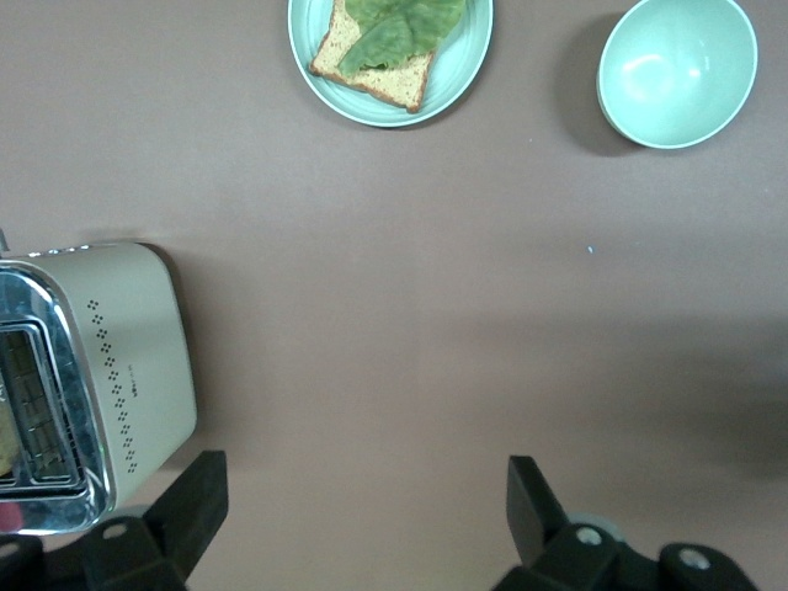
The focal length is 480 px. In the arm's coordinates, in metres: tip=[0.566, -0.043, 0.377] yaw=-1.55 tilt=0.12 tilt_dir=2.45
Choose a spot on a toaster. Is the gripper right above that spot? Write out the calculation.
Toaster: at (117, 369)
Where the gripper would land: (414, 297)
Gap right in the image ≈ -0.266 m
Gap up in the image ≈ -0.042 m
Image right, in the arm's axes = (cos(yaw), sin(yaw)) = (cos(-1.55), sin(-1.55)) = (0.021, -1.000)
Image up, in the arm's axes = (-sin(yaw), cos(yaw)) = (1.000, 0.021)
Move = gap right × image right + gap up × image up = -0.266 × (0.021, -1.000) + (-0.042) × (1.000, 0.021) = (-0.048, 0.265) m
Goal = tip + move = (0.566, -0.043) + (-0.048, 0.265) = (0.518, 0.222) m
Length of the move = √((-0.048)² + 0.265²) = 0.269 m
Lined up (within 0.02 m)? 0.269 ≥ 0.02, so no
